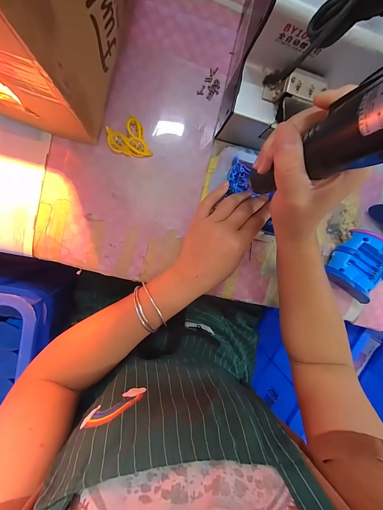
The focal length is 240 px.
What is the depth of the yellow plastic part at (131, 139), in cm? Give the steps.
Endpoints: (130, 115), (144, 157)
Real span ≈ 5.8 cm
Apparent span = √((144 - 130)² + (157 - 115)²) = 44 px
Distance = focal length × real span / apparent span = 240 × 5.8 / 44 = 31.6 cm
